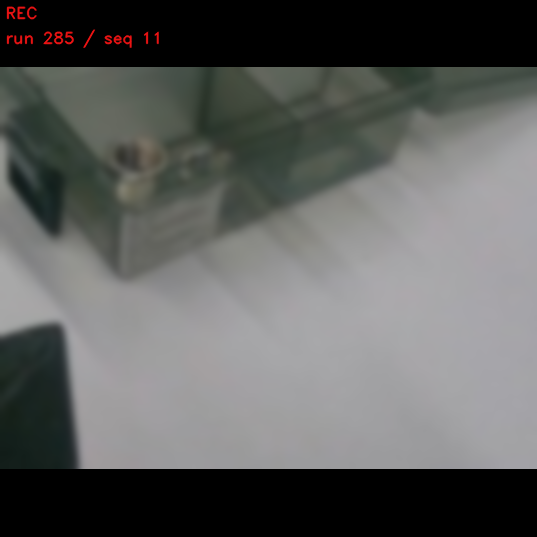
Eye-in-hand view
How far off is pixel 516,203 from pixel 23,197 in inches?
~7.4 inches
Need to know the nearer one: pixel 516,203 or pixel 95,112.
Pixel 95,112.
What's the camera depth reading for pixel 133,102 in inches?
Estimated at 9.1 inches.
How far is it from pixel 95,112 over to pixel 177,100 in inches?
~1.3 inches
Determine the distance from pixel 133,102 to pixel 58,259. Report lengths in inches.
About 2.3 inches apart.
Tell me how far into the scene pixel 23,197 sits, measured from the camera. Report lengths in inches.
About 8.6 inches.
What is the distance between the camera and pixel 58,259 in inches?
Close to 8.5 inches.
